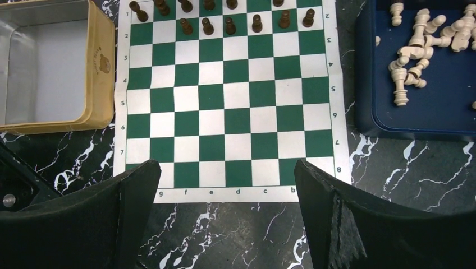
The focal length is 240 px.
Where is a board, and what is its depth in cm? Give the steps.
Position in the image: (230, 99)
Edges: (115, 101), (343, 101)
Apparent size = 343 − 115 = 228 px
Physical size ≈ 33.4 cm
Depth = focal length × physical size ÷ apparent size = 240 × 33.4 ÷ 228 = 35.2 cm
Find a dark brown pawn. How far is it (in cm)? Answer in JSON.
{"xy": [142, 17], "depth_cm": 37.5}
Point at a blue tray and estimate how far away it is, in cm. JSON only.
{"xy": [436, 116], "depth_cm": 31.7}
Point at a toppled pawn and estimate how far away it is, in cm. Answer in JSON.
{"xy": [308, 21], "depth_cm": 34.4}
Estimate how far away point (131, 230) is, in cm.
10.9
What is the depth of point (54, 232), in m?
0.06
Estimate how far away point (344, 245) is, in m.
0.08
